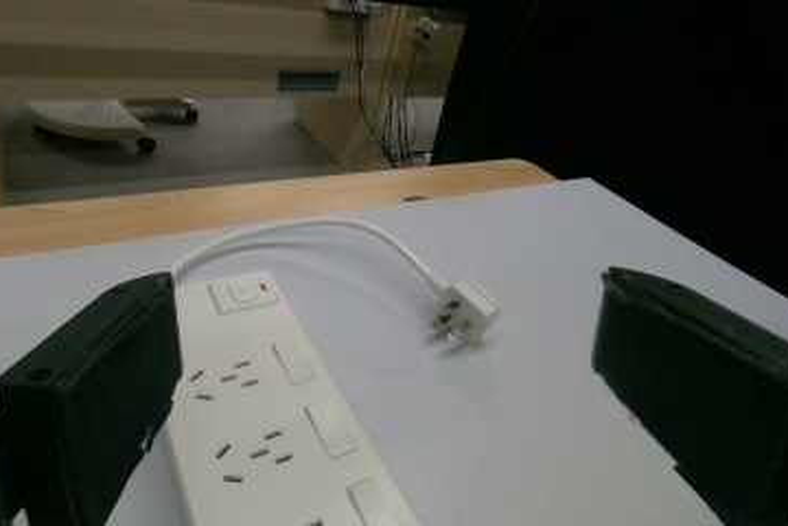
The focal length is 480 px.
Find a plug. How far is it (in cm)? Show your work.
Position in the image: (471, 307)
Edge pixels: (446, 337), (483, 288)
Span in pixels = √((483 − 446)² + (337 − 288)²) = 61 px
True span ≈ 4.1 cm
Distance from the camera = focal length × true span / span in pixels = 480 × 4.1 / 61 = 32.3 cm
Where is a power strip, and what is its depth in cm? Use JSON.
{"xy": [274, 456], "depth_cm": 20.9}
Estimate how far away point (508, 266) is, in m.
0.408
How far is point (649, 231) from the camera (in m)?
0.509
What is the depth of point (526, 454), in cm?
26.2
